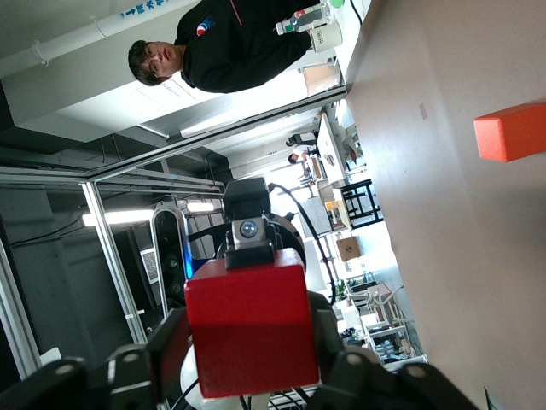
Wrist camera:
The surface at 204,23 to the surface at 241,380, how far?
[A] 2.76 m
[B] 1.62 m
B
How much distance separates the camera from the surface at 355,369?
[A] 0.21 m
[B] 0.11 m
B
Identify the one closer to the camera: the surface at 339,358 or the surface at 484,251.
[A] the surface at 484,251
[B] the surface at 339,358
B
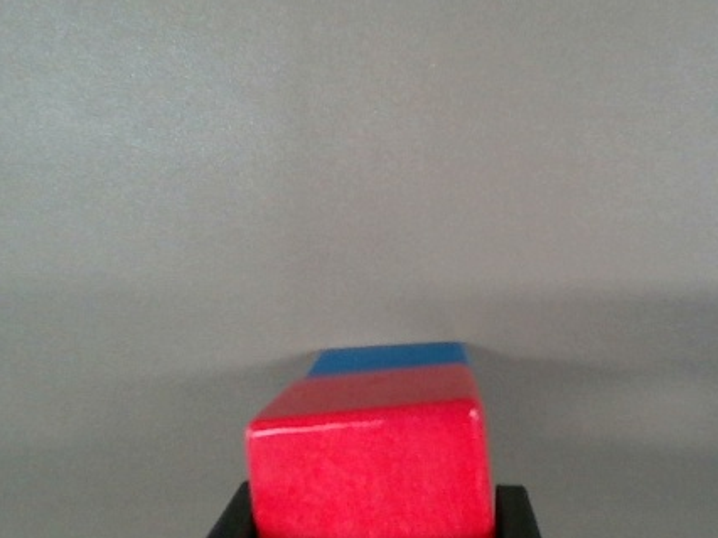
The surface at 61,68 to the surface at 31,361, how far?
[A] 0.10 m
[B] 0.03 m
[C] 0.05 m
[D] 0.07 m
A
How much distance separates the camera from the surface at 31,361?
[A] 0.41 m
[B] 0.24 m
B
